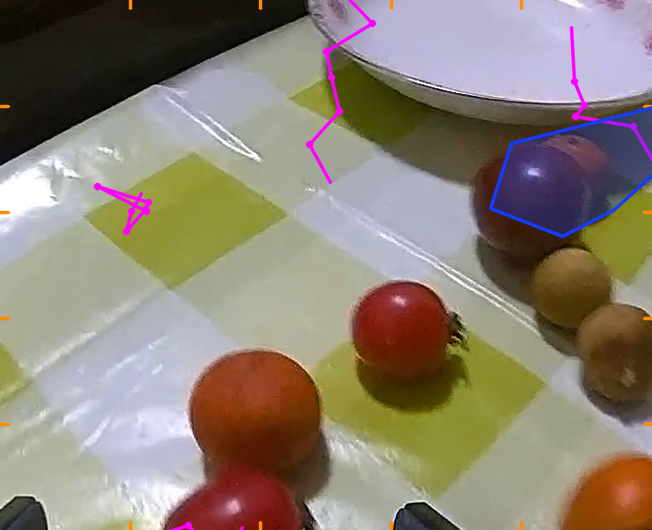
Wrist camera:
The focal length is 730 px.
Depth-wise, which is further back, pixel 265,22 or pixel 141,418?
pixel 265,22
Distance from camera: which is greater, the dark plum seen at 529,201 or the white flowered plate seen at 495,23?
the white flowered plate
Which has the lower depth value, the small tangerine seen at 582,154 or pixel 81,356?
pixel 81,356
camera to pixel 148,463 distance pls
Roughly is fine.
19cm
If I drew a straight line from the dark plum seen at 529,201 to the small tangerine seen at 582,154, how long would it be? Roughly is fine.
5cm
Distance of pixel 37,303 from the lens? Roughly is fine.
24cm
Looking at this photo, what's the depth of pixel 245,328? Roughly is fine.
23cm
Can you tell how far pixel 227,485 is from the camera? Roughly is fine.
16cm
